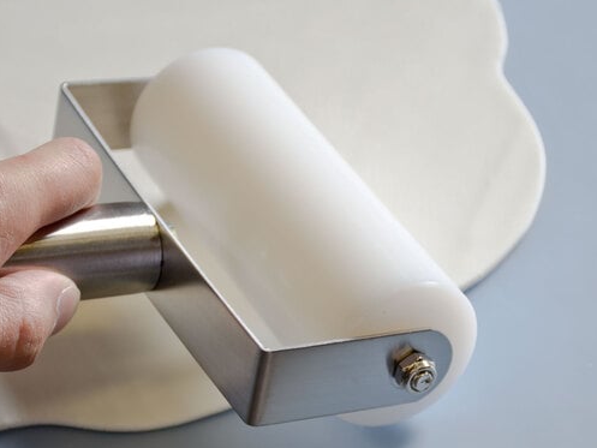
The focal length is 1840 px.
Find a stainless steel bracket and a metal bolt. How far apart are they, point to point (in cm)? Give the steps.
Stainless steel bracket: at (221, 324), depth ≈ 53.2 cm
Metal bolt: at (415, 372), depth ≈ 53.2 cm
Difference in the image plane ≈ 5.8 cm
Depth difference = 53.2 - 53.2 = 0.0 cm
Straight-line distance = √(difference in the image plane² + depth difference²) = √(5.8² + 0.0²) = 5.8 cm
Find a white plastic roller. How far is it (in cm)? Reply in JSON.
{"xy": [286, 217], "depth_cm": 54.8}
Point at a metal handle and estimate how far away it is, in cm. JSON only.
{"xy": [99, 250], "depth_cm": 55.5}
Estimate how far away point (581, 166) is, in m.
0.689
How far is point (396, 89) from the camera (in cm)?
70.7
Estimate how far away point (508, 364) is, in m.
0.606
